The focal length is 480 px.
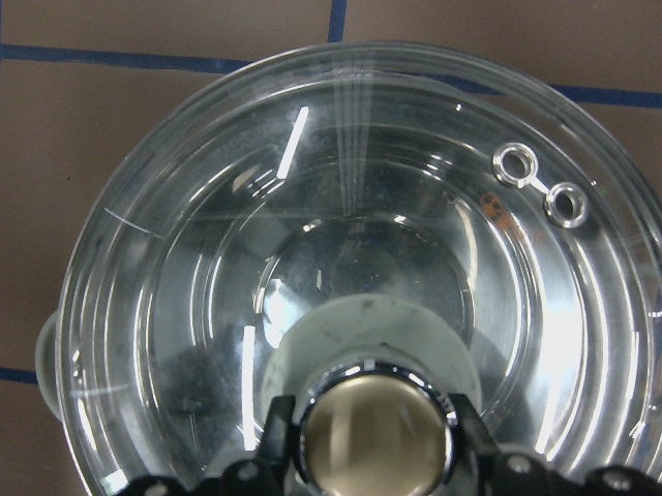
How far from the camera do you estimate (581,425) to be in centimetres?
20.4

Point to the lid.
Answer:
(415, 207)

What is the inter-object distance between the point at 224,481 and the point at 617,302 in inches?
6.46

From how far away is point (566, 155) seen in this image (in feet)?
0.597

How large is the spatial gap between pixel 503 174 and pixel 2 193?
1.128 ft

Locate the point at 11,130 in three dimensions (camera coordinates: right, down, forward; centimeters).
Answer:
(-23.0, -8.4, 34.3)

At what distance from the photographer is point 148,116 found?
0.334 metres

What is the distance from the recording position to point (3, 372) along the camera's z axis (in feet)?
1.182

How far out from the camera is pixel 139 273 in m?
0.204

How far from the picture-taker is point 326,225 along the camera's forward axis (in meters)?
0.279

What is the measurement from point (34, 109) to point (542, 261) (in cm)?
34.8

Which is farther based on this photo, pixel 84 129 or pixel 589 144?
pixel 84 129

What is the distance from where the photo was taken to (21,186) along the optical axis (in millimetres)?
346

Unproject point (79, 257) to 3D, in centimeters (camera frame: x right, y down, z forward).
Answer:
(-9.7, 0.4, 18.3)

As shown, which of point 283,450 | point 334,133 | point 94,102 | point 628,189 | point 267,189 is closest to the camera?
point 283,450

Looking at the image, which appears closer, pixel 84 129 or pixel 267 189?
pixel 267 189

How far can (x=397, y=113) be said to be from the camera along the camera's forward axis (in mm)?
197

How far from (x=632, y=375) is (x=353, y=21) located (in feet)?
0.860
